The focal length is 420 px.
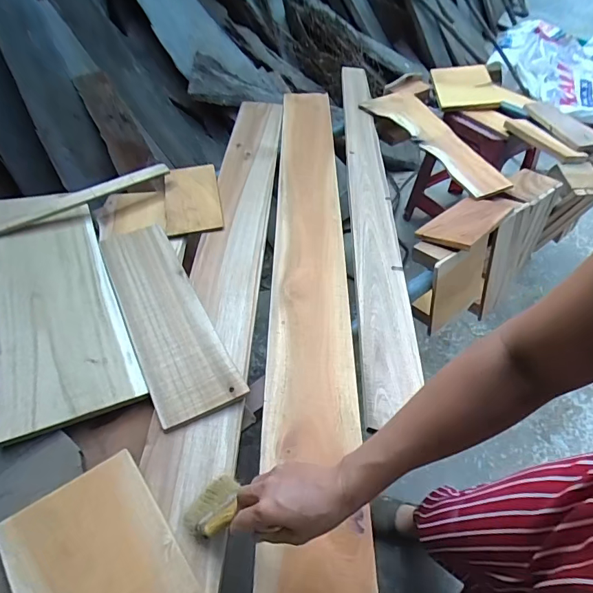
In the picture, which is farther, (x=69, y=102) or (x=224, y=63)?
(x=224, y=63)

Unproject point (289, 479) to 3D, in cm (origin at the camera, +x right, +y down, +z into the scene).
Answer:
(-0.7, 19.3, 43.7)

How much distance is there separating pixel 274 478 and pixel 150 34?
179.2 centimetres

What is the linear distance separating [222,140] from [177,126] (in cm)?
26.3

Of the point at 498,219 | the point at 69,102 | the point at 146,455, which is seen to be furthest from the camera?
the point at 69,102

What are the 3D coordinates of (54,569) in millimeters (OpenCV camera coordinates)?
(-296, 335, 510)

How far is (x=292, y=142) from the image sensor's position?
1.26 metres

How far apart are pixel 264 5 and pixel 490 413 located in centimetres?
213.3

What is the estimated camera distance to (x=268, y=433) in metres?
0.69

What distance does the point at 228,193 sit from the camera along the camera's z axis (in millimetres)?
1036

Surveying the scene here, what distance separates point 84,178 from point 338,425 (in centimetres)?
116.9

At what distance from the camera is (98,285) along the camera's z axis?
0.85 metres

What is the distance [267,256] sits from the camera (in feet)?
5.48

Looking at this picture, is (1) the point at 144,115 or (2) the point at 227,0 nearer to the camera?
(1) the point at 144,115

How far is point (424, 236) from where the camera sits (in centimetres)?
96.2

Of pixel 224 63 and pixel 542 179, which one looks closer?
pixel 542 179

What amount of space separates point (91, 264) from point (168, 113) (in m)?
0.87

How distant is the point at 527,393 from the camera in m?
0.34

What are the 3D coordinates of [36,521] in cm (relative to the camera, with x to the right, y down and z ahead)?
(-33.9, 29.3, 54.2)

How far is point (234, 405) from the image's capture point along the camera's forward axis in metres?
0.70

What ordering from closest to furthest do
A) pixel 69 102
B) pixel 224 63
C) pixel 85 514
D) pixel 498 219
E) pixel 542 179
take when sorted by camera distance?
pixel 85 514
pixel 498 219
pixel 542 179
pixel 69 102
pixel 224 63

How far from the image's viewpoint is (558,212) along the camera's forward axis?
3.841 ft

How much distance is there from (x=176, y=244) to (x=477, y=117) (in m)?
1.07
